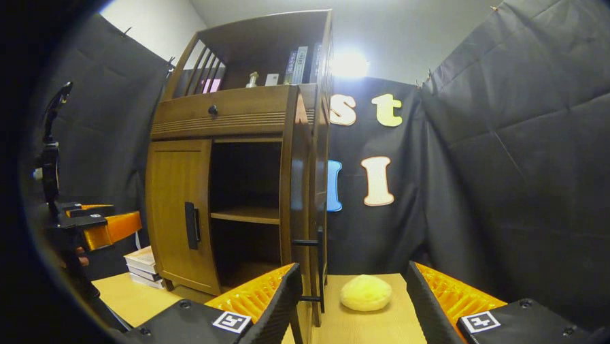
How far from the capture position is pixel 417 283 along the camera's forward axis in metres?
0.107

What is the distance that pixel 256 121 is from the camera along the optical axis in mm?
545

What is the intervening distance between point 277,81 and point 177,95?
1.421 ft

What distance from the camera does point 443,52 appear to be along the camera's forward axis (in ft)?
4.456

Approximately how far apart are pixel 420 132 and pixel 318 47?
92.1cm

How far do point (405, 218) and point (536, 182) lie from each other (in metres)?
0.884

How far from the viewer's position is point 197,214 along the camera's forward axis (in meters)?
0.549

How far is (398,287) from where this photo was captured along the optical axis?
742mm

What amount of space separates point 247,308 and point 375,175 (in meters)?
1.251

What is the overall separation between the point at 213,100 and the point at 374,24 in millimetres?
1634

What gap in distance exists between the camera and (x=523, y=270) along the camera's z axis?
1.184 feet

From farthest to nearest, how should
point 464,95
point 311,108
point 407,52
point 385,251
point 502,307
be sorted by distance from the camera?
point 407,52 > point 385,251 > point 464,95 > point 311,108 > point 502,307

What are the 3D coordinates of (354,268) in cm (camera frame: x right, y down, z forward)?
(28.0, 68.5, 122.4)

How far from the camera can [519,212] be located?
43.5 cm

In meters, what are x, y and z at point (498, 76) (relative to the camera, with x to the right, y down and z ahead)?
(0.712, -0.438, 0.521)

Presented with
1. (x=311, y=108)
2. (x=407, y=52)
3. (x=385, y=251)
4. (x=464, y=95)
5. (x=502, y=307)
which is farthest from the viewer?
(x=407, y=52)

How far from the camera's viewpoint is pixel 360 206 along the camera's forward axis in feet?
4.099

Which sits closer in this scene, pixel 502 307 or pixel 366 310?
pixel 502 307

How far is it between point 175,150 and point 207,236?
0.294 m

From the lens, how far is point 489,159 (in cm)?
60.6

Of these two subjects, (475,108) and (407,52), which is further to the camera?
(407,52)

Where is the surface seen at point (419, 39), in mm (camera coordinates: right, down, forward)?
(911, -1343, 1397)

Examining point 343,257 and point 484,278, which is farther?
point 343,257
